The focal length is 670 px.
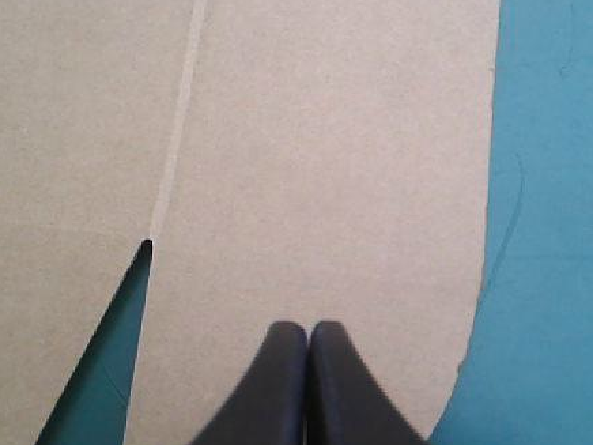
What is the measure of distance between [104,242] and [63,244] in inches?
0.51

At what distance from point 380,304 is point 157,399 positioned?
0.073m

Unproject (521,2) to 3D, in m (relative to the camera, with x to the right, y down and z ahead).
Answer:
(0.077, -0.075, 0.227)

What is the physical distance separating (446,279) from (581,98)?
0.248ft

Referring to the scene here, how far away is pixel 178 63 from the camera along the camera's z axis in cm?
22.8

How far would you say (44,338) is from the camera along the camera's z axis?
20.9cm

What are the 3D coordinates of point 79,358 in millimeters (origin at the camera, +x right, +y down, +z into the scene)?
(-66, 41, 207)

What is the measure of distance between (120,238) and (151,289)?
19 mm

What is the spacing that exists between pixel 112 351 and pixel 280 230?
2.49 inches

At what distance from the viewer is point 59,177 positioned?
221mm

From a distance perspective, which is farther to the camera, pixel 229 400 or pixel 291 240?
pixel 291 240

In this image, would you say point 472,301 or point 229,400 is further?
point 472,301

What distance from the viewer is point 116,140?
0.223 meters

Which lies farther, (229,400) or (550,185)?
(550,185)

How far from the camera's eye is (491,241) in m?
0.211

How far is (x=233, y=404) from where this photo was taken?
9.0 centimetres

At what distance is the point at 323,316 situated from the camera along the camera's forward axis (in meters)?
0.207

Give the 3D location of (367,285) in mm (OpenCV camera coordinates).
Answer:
(22, 19, 209)

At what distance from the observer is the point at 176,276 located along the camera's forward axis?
8.34 inches

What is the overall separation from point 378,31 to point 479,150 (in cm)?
5.3

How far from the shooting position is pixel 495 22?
0.226 metres
